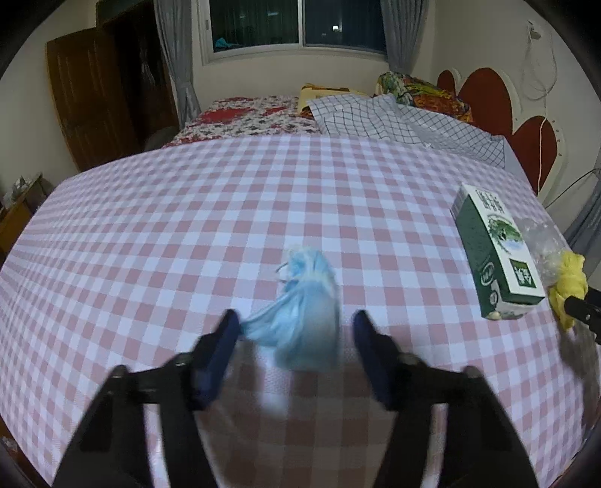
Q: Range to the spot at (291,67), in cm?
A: 152.5
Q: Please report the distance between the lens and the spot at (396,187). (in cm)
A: 22.7
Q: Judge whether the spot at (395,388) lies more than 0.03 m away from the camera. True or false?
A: true
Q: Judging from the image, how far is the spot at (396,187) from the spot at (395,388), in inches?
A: 8.6
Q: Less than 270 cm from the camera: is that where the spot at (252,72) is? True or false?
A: true
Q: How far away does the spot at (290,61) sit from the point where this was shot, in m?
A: 1.477
